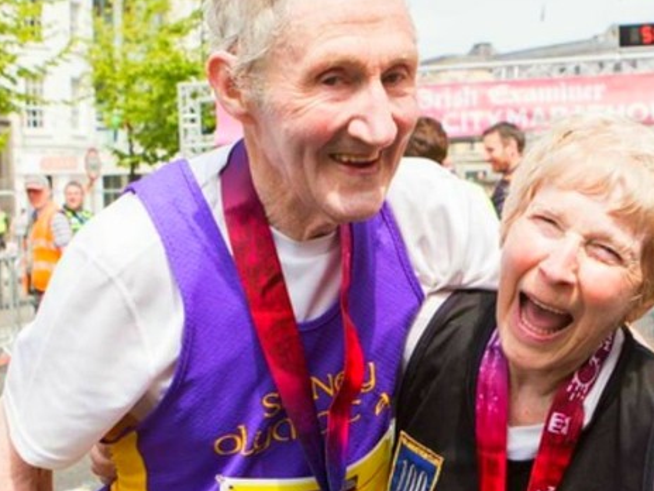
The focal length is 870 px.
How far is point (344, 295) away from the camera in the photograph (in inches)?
57.9

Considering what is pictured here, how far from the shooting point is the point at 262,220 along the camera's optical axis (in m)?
1.46

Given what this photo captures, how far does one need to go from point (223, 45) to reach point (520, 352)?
686mm

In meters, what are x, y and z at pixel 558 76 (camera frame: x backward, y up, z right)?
(-10.43, 2.04, 2.81)

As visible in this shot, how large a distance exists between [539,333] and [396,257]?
326mm

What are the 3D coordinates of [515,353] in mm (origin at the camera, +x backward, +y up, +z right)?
(-1408, -176, 307)

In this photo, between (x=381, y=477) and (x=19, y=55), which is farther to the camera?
(x=19, y=55)

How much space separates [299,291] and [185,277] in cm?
22

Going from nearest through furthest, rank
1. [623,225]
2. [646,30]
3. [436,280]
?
1. [623,225]
2. [436,280]
3. [646,30]

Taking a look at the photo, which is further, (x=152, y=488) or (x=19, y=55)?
(x=19, y=55)

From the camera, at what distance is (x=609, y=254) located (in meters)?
1.35

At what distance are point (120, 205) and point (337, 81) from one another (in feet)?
1.38

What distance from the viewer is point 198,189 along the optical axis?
147cm

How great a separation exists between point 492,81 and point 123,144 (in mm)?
25973

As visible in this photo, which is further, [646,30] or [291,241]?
[646,30]

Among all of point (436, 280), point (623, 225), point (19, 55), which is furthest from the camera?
point (19, 55)

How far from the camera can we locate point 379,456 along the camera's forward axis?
5.32 ft

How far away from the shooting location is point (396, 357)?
1.59m

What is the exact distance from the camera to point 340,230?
1.53 meters

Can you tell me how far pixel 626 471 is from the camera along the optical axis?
4.29 ft

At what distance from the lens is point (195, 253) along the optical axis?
1.40m

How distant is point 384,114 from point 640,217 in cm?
43

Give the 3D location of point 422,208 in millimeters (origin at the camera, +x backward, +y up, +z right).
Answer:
(-1670, 72, 183)
